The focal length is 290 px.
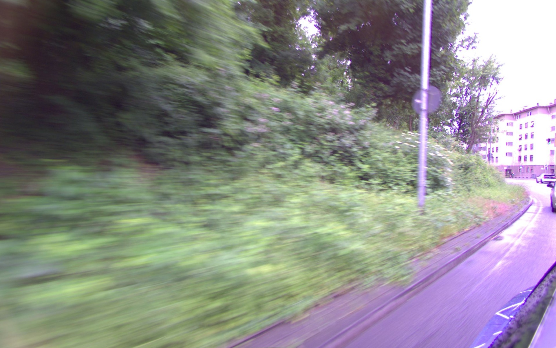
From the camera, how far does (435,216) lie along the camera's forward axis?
236 inches

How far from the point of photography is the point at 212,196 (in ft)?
17.8

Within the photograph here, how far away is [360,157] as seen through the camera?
975 cm

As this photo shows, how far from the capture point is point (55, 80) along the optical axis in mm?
5131

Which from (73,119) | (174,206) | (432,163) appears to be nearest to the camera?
(174,206)

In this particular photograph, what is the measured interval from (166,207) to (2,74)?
16.2ft

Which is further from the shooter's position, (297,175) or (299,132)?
(299,132)

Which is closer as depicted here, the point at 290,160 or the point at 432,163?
the point at 290,160

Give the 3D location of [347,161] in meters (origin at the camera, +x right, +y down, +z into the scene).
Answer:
(2.43, -0.28, 9.47)

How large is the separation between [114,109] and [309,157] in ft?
17.2

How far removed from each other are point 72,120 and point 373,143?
8343 mm

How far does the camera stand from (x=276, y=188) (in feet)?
18.9

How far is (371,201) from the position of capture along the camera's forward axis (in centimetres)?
624

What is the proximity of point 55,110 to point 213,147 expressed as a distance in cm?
305

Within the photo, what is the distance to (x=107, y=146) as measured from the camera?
5337mm

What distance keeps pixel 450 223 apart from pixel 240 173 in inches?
196

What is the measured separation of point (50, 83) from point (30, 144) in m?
1.11

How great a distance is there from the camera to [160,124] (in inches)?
279

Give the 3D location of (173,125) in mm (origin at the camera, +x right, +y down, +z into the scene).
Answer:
(-2300, -994, 6537)

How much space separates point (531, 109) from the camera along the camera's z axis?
7609 centimetres

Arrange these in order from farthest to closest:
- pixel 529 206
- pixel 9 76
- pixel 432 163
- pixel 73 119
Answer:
pixel 529 206 > pixel 432 163 > pixel 9 76 > pixel 73 119

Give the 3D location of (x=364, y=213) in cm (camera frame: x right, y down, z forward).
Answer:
(188, 86, 603)

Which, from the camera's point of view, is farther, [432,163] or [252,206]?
[432,163]
